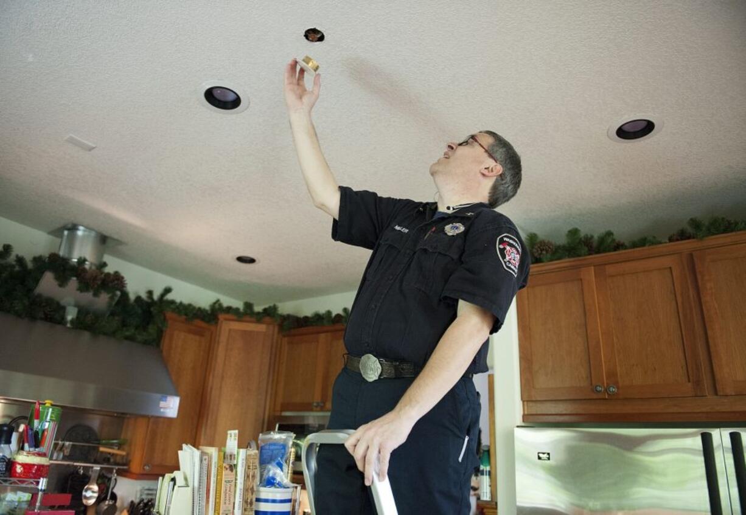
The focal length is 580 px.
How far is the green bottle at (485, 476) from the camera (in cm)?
353.7
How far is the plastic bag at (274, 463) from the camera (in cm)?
208.0
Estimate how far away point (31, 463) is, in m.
2.355
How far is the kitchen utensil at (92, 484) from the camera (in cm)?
384.0
